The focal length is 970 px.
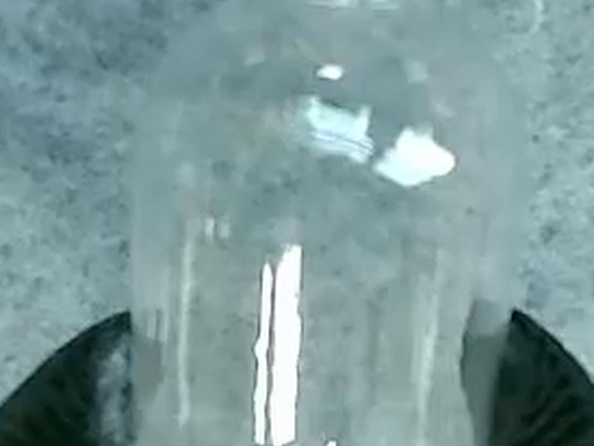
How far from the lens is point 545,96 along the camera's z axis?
0.436 feet

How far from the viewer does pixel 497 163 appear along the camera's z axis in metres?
0.133

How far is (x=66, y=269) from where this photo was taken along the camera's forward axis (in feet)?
0.469

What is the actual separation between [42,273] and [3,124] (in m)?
0.023

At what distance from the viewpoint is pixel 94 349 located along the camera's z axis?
114 millimetres

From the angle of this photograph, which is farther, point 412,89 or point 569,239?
point 569,239

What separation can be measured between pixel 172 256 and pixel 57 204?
0.065 feet

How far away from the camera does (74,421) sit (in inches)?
4.06

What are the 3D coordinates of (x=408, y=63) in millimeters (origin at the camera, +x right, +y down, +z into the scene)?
(14, -20, 120)

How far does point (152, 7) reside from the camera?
127 mm

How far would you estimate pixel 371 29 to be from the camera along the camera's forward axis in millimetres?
119

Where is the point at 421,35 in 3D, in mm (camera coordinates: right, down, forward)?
(16, -23, 121)

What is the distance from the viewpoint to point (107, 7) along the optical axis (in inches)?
5.01

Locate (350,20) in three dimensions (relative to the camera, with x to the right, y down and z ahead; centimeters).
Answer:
(0.6, -2.5, 11.8)

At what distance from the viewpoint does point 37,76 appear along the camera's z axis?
13.1cm

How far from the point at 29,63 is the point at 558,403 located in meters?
0.079
